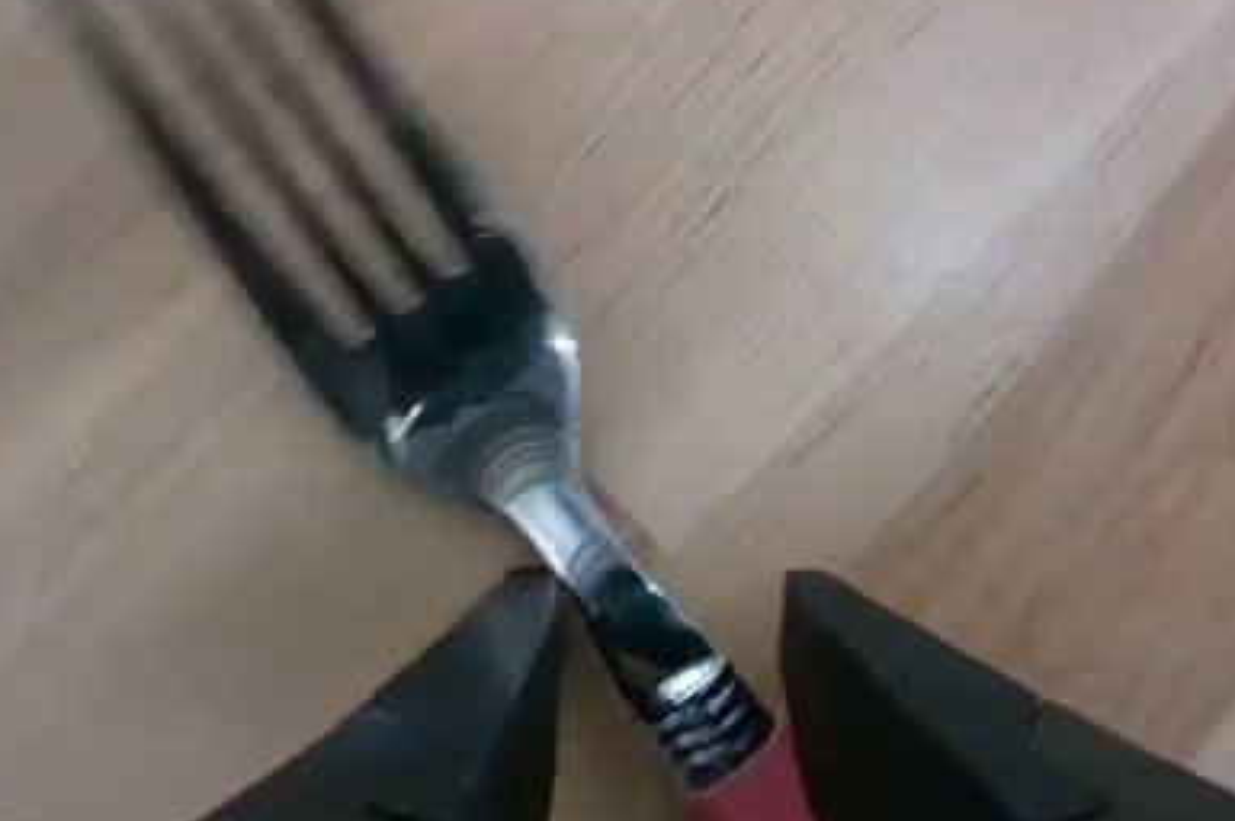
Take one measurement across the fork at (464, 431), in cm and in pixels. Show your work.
True span ≈ 2.1 cm
Edges: (404, 477), (576, 348)
Span in pixels = sqrt((576 - 404)^2 + (477 - 348)^2) = 215 px
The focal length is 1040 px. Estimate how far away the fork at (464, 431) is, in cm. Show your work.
Distance from the camera = focal length * true span / span in pixels = 1040 * 2.1 / 215 = 10.2 cm
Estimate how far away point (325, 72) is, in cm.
10.4
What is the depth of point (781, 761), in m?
0.10
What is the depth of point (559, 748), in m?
0.10
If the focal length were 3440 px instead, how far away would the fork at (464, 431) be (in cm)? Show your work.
Distance from the camera = focal length * true span / span in pixels = 3440 * 2.1 / 215 = 33.6 cm
